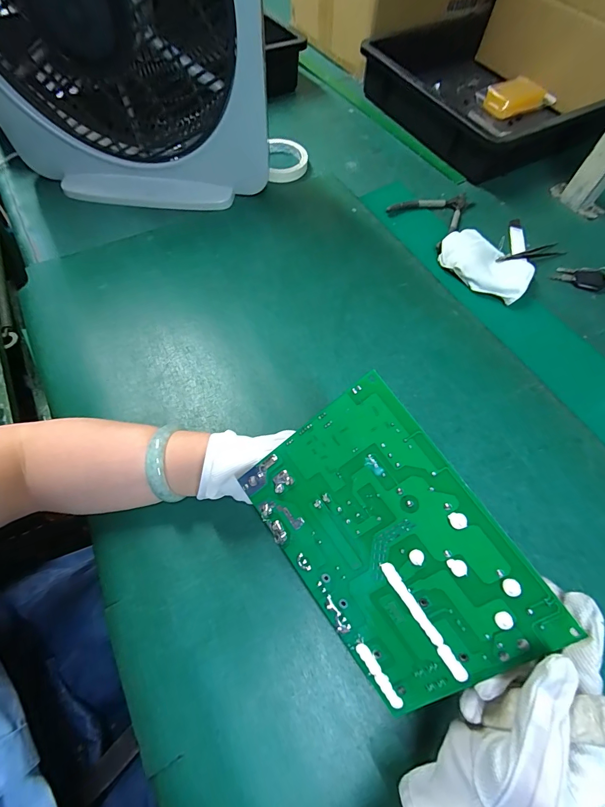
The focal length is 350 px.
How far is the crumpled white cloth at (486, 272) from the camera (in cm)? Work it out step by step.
Opposite edges: (441, 240), (527, 290)
Physical span ≈ 14.1 cm
Span in pixels = √((527 − 441)² + (290 − 240)²) = 99 px
Depth = focal length × physical span ÷ span in pixels = 350 × 14.1 ÷ 99 = 49.8 cm
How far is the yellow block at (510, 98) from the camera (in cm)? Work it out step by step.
Opposite edges: (482, 108), (545, 89)
Physical span ≈ 13.0 cm
Span in pixels = √((545 − 482)² + (108 − 89)²) = 66 px
Depth = focal length × physical span ÷ span in pixels = 350 × 13.0 ÷ 66 = 68.9 cm
